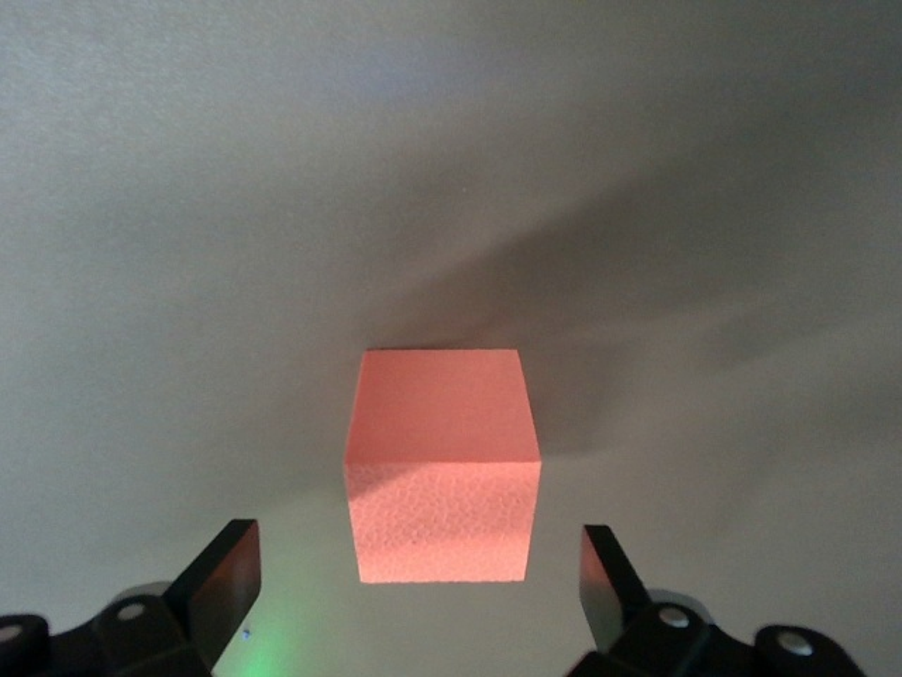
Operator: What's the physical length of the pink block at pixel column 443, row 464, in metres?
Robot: I make the pink block at pixel column 443, row 464 about 0.081 metres.
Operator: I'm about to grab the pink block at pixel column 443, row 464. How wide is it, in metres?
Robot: Something like 0.057 metres.
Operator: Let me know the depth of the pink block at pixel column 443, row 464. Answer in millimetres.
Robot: Its depth is about 161 millimetres.
